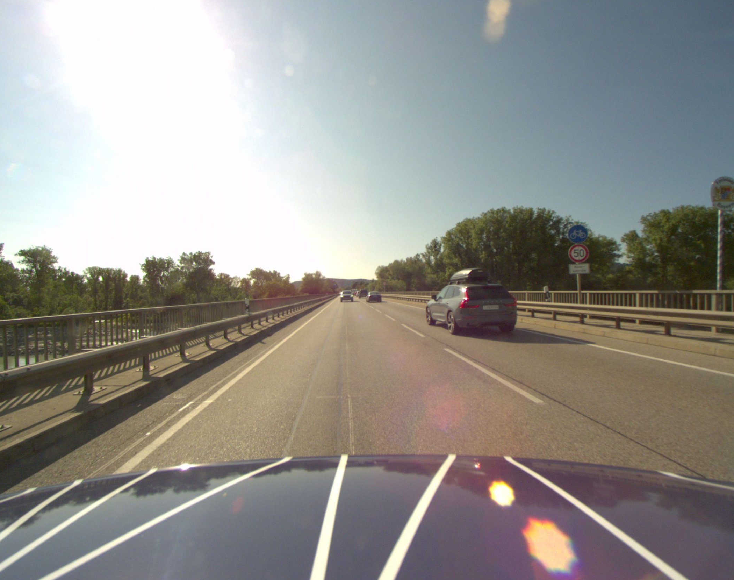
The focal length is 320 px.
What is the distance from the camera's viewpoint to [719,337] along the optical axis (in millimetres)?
7878

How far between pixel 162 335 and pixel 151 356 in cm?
313

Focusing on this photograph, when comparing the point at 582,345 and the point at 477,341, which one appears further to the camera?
the point at 477,341

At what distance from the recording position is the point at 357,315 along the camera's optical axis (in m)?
20.2

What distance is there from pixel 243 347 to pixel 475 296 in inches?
277

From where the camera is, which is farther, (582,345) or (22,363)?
(582,345)

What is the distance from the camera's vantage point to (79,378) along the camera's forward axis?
382cm

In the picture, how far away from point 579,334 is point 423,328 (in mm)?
4934

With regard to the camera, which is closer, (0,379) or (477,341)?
(0,379)

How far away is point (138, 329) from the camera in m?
7.04

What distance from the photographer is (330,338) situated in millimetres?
11099

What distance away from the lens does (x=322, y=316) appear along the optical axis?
2082 cm

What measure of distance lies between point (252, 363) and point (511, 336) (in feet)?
24.7

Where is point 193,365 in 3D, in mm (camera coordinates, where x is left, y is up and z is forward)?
(3811, -1646, 6651)

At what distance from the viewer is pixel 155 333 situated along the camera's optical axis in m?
7.73

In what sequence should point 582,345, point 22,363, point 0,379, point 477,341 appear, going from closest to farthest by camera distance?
point 0,379 → point 22,363 → point 582,345 → point 477,341

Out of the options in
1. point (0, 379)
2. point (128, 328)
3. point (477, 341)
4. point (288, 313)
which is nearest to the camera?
point (0, 379)

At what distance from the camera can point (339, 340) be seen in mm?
10161

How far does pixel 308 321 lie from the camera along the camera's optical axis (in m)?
17.4

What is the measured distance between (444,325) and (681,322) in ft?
18.3

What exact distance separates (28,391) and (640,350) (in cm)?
1072

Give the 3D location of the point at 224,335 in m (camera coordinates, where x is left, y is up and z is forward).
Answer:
(4.46, -1.42, 9.55)

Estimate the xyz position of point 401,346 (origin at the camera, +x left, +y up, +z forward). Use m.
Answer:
(-0.93, -1.59, 8.96)
